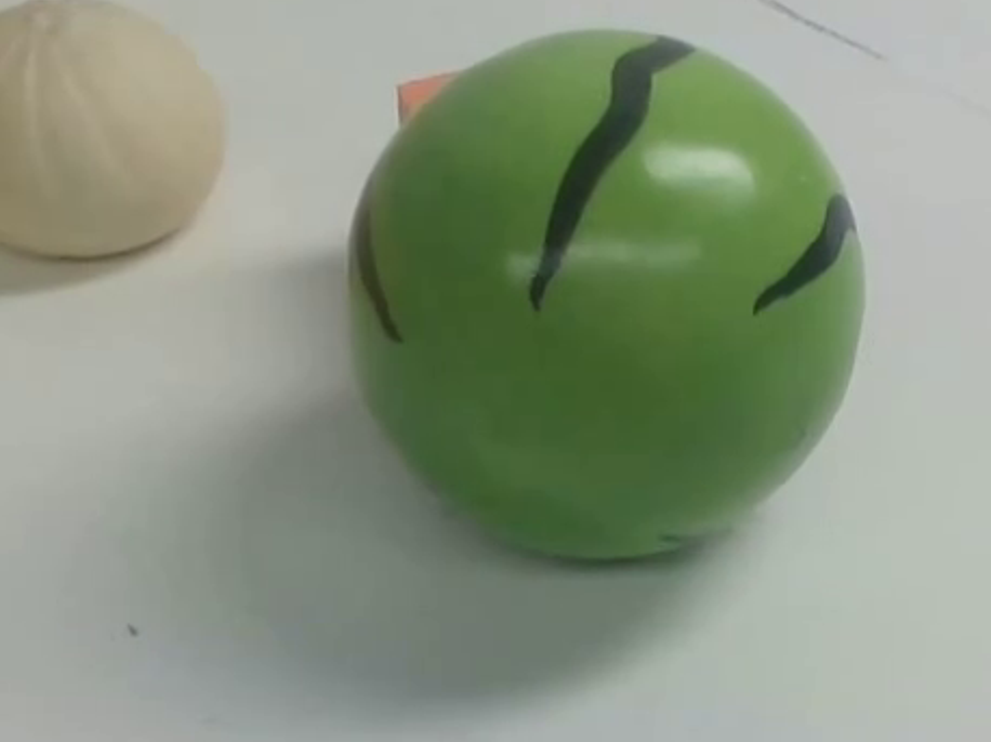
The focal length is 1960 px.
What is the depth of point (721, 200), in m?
0.259
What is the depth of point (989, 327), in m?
0.342
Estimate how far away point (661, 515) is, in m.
0.276
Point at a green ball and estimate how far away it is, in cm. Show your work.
Location: (602, 247)
Opposite edges: (420, 476), (787, 109)
Size in pixels = sqrt((787 - 420)**2 + (476 - 109)**2) = 519 px
True size ~ 7.3 cm
Distance = focal length * true size / size in pixels = 1960 * 7.3 / 519 = 27.6 cm
